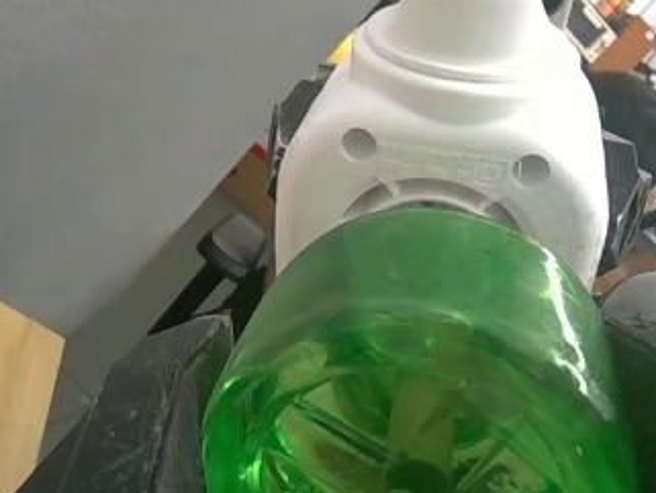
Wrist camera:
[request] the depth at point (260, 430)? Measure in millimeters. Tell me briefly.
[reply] Somewhere near 84 mm.
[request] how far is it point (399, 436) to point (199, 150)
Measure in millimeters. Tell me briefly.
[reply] I'd say 769 mm.
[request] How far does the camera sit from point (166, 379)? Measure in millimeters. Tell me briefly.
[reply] Its depth is about 78 mm.
